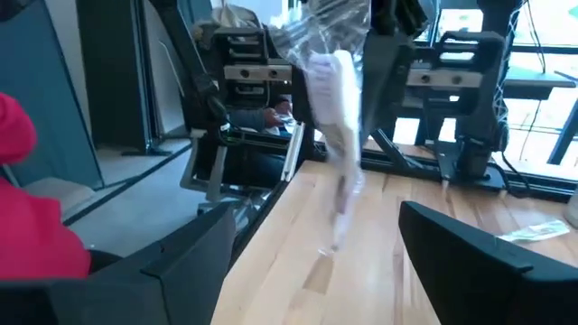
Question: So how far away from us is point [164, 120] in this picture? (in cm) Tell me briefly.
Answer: 278.3 centimeters, roughly.

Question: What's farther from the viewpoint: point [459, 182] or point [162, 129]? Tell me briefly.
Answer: That would be point [162, 129].

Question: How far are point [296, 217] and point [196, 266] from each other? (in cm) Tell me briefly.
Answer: approx 43.9 centimeters

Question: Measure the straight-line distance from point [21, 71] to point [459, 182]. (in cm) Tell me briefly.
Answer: My estimate is 201.7 centimeters.

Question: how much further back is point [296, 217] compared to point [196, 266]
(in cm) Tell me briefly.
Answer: It's 43.2 centimeters farther away.

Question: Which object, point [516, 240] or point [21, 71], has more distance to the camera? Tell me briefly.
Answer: Point [21, 71] is further.

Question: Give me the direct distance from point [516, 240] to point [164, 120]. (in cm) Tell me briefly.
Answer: Approximately 286.4 centimeters.

